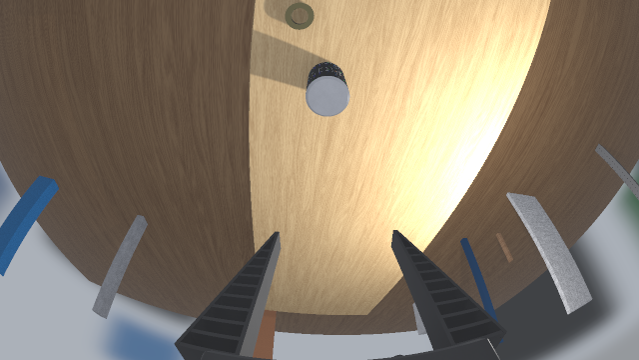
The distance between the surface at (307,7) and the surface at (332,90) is 0.168 meters.
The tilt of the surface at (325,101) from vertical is 90°.
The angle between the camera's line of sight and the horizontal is 50°.
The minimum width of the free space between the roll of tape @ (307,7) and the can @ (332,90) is 0.077 meters.
